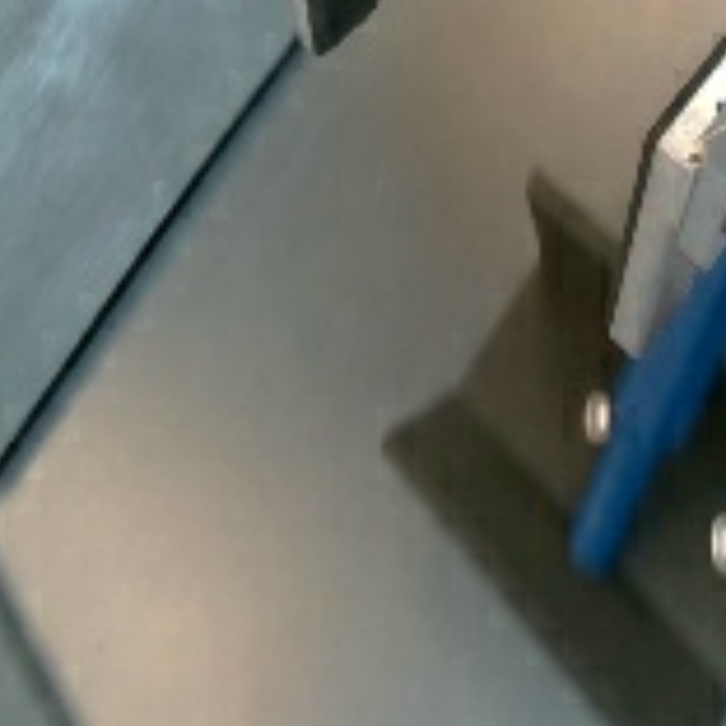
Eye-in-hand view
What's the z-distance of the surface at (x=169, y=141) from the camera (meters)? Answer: 0.332 meters
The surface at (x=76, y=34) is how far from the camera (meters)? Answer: 0.318 meters
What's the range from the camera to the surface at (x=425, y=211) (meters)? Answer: 0.300 meters
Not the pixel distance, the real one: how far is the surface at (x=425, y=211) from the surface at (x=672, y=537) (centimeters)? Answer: 13.6 centimeters
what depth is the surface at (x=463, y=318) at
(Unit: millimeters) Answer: 284 millimeters
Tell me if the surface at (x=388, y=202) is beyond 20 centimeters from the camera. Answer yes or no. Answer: yes
